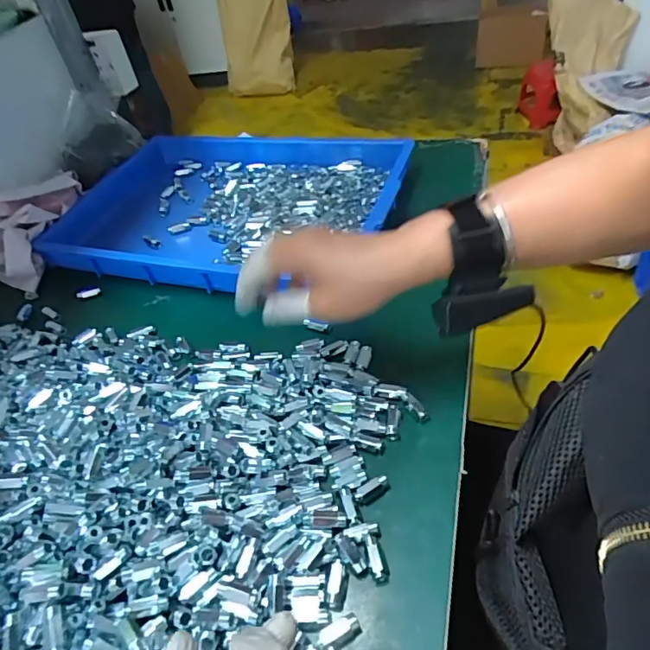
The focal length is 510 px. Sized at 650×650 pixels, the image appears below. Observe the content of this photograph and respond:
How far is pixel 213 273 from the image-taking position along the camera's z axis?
549 millimetres

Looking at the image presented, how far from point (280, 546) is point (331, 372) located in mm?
163

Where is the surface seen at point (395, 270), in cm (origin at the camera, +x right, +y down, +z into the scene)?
(5.0, -3.9, 36.1)

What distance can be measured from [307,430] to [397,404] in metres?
0.08

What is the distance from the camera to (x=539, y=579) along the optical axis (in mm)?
295

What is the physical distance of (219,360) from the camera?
49.6cm

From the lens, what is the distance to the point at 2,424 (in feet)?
1.44

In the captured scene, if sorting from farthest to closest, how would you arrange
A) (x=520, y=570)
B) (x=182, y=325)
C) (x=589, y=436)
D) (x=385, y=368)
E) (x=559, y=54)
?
(x=559, y=54), (x=182, y=325), (x=385, y=368), (x=520, y=570), (x=589, y=436)

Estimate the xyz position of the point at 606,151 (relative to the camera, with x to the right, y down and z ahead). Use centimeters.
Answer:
(17.8, -11.0, 32.3)

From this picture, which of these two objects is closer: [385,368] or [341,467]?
[341,467]

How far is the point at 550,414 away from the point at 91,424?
35.2 cm

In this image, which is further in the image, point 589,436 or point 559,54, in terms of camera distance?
point 559,54

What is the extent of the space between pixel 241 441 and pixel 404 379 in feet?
0.49

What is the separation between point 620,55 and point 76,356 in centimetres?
227.6

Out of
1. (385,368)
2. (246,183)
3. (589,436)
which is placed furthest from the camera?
(246,183)

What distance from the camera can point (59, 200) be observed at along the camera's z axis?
2.243 feet

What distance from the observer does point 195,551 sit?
0.35 metres

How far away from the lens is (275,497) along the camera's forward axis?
1.220ft

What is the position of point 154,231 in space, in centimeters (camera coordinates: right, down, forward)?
(-22.4, -12.3, 67.1)

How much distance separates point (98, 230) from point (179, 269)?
16.6 centimetres

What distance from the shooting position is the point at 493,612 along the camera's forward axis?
13.82 inches

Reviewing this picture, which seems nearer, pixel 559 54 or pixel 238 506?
pixel 238 506

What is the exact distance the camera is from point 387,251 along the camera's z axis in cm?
36.1
